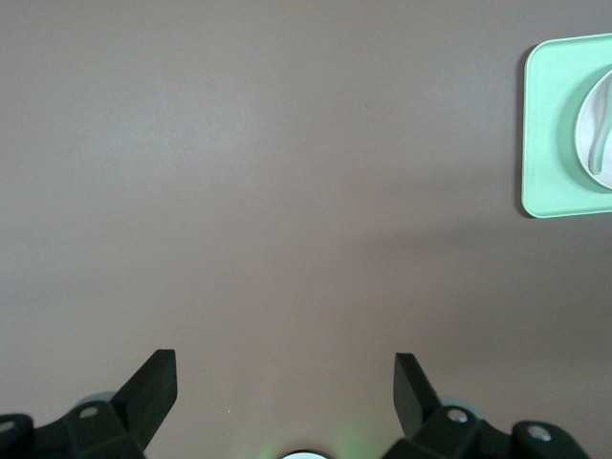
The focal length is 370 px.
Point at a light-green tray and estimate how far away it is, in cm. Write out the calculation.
Location: (564, 69)
Endpoints: (567, 38), (567, 215)
Apparent size = 215 - 38 = 177 px
Actual size ~ 26.8 cm
Distance = focal length * actual size / apparent size = 370 * 26.8 / 177 = 56.0 cm
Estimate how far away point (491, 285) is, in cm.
62.9
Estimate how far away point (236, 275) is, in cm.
63.4
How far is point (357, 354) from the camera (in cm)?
66.0
